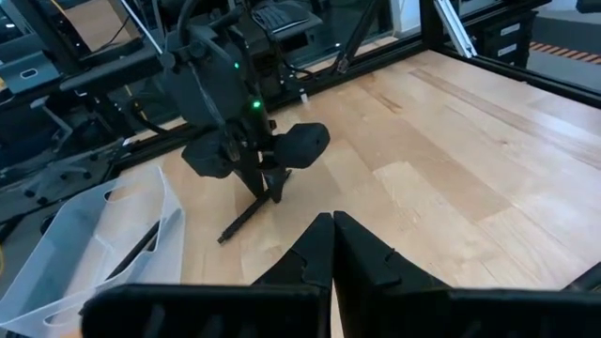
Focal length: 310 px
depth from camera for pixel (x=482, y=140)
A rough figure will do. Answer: Depth: 37 cm.
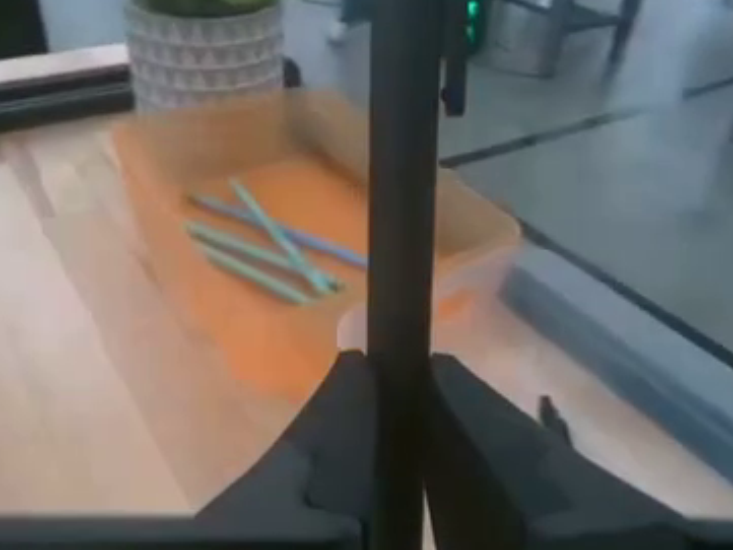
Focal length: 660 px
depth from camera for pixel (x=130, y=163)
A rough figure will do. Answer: Depth: 47 cm.
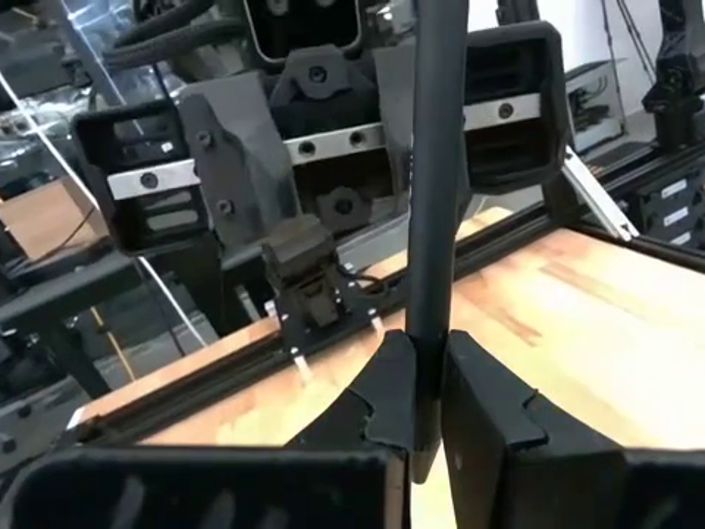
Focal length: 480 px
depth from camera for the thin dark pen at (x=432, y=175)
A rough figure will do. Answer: Depth: 9 cm.
